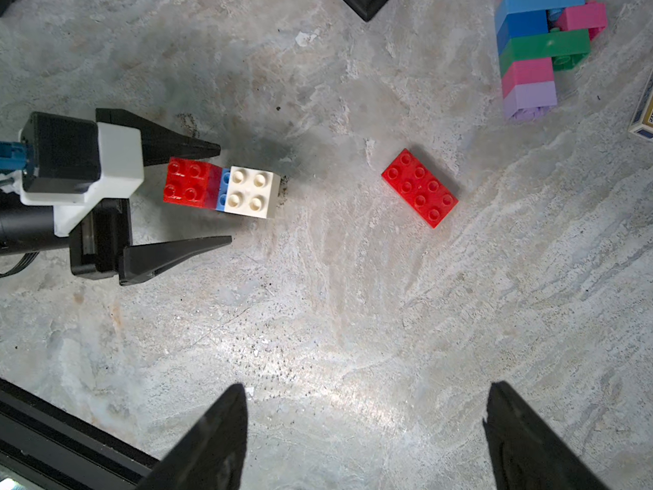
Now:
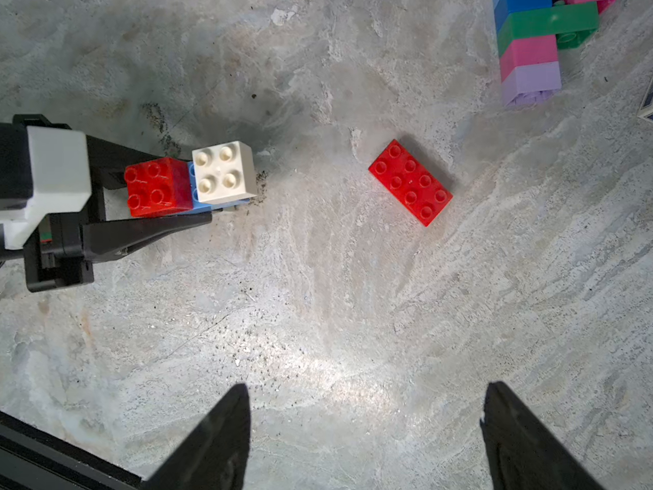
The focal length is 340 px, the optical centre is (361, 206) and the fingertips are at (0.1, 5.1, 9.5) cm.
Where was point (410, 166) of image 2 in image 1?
[419, 173]
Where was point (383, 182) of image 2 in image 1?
[394, 186]
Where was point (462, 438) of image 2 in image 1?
[466, 430]
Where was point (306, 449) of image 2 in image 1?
[318, 437]
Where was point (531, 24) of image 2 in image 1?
[530, 48]
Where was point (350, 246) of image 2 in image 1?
[363, 246]
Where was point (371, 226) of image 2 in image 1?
[383, 228]
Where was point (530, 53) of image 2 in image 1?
[529, 73]
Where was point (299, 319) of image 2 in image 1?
[315, 313]
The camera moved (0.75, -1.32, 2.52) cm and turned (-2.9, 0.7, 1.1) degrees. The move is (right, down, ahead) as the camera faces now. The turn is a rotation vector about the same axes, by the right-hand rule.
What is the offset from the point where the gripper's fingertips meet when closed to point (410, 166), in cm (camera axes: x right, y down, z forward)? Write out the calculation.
Same point in image 1: (419, 173)
Lens distortion: small, but non-square pixels can throw off triangulation
Depth ~ 26.4 cm
Right of the camera ~ 3.8 cm
Down from the camera ~ -2.9 cm
Offset = (right, down, depth) - fingertips = (3.8, -2.9, 26.4) - (0.1, 5.1, 9.5) = (3.7, -8.0, 16.9) cm
Between the fingers? no
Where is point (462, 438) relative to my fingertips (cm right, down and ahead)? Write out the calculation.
Same point in image 1: (466, 430)
Lens distortion: small
Without the rotation = (466, 430) rotated by (2.9, -0.7, -1.1) degrees = (462, 403)
Parallax in y = 403 - 438 = -35 px
Pixels from centre = 403 - 206 = 197 px
Depth = (focal length * move down - pixels from centre * move ahead) / parallax = (340 * (-1.32) - 197 * 2.52) / (-35) = (-448.8 - 496.44) / (-35) = -945.24 / (-35) = 27.0 cm
Right of the camera ~ 8.0 cm
Down from the camera ~ 17.2 cm
Offset = (right, down, depth) - fingertips = (8.0, 17.2, 27.0) - (0.1, 5.1, 9.5) = (7.9, 12.1, 17.5) cm
Between the fingers? no
